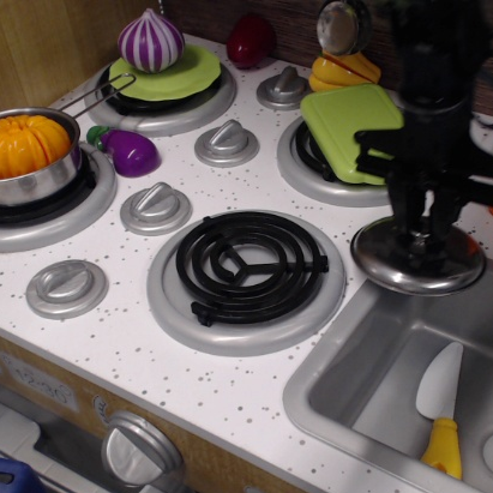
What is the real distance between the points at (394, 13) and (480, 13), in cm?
4.4
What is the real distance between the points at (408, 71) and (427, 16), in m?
0.03
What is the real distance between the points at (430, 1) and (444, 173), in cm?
13.4
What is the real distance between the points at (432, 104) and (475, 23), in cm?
4.8
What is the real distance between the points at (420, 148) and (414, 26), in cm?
7.2
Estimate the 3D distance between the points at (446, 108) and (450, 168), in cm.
4.5
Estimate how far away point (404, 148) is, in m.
0.44
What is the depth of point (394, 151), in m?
0.45
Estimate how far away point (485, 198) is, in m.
0.45
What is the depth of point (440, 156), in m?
0.43
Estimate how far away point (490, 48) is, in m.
0.41
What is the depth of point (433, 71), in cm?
39.2
